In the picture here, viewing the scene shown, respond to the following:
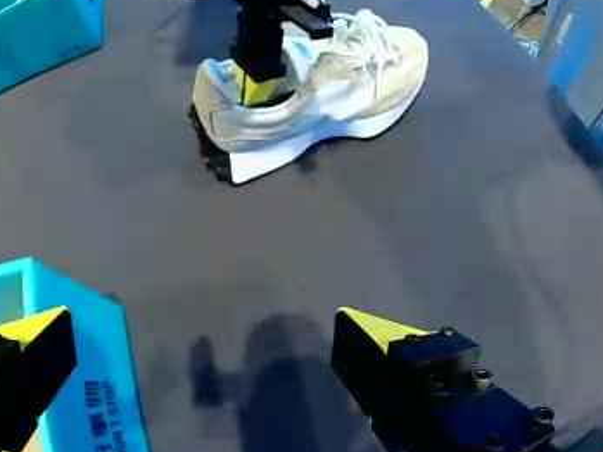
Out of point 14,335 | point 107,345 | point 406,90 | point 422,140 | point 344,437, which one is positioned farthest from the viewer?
point 422,140

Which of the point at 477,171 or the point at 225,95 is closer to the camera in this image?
the point at 225,95

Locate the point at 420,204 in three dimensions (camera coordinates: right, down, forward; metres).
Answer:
(0.123, -0.019, 0.361)

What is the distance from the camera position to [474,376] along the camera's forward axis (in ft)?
0.247

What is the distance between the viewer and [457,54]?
1.467 feet

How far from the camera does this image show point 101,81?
426 millimetres

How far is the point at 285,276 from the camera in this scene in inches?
13.05

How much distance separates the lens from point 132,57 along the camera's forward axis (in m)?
0.445

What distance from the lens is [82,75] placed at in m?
0.434

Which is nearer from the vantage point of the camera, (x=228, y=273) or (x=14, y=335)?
(x=14, y=335)

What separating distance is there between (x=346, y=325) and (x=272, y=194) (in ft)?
0.848

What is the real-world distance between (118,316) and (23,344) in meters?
0.251

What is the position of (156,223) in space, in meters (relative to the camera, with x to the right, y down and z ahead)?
(-0.145, -0.001, 0.348)

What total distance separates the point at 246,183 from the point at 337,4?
0.338 metres

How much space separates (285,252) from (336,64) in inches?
6.90

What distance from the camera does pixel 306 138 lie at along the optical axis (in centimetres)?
35.6

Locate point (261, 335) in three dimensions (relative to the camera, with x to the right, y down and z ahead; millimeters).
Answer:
(-31, 96, 311)

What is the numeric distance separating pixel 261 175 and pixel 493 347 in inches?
11.63

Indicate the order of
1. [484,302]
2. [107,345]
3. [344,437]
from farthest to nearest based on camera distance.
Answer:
1. [484,302]
2. [344,437]
3. [107,345]

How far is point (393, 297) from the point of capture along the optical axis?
1.068 ft

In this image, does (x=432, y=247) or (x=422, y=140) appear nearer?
(x=432, y=247)

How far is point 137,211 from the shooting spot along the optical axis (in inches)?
13.88

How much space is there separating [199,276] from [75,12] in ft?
1.376
